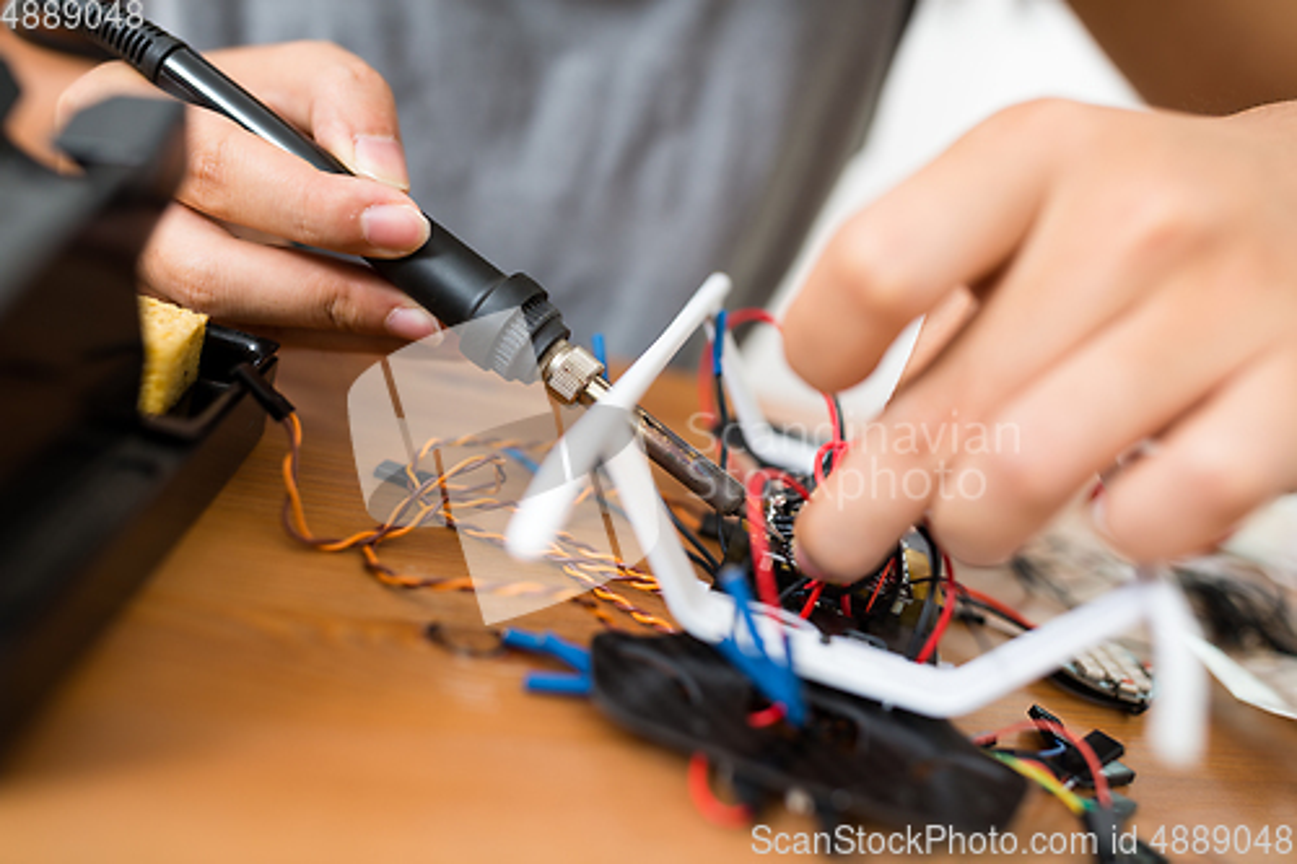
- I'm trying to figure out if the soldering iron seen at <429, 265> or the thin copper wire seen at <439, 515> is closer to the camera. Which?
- The thin copper wire is closer to the camera.
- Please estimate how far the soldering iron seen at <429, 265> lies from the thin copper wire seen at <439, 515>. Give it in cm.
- It comes to 6.5cm.
